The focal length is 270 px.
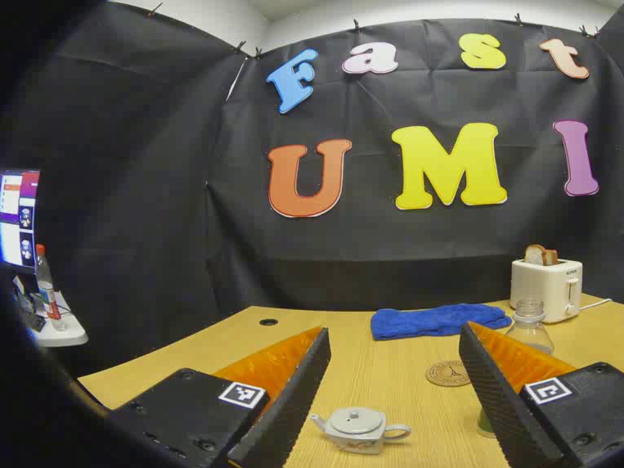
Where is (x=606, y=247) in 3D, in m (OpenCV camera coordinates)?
(0.796, 0.067, 0.360)

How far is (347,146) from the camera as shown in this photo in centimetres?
78.3

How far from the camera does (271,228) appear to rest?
2.850 feet

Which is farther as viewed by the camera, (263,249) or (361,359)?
(263,249)

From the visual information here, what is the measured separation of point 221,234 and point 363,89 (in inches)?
30.85

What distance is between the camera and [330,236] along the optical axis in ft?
2.562

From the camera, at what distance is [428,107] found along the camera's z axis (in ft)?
2.193

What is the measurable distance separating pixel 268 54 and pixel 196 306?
129.3cm

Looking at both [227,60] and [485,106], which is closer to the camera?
[485,106]

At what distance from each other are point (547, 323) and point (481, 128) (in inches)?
25.78

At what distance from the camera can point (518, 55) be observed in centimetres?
47.7

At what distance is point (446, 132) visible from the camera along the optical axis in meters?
0.641

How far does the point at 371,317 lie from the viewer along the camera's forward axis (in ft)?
2.036

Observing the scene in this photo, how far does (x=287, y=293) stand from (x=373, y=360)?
45.8 cm

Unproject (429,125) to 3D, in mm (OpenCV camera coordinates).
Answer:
(341, -381, 666)

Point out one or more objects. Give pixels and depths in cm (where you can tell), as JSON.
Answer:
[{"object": "round brown coaster", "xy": [448, 373], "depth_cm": 31.7}, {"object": "folded blue cloth", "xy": [439, 320], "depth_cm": 51.0}, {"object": "pale wooden table", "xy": [392, 379], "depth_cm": 34.4}, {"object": "small white ceramic teapot", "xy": [356, 429]}]

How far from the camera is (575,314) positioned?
319 millimetres

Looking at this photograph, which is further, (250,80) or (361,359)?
(250,80)
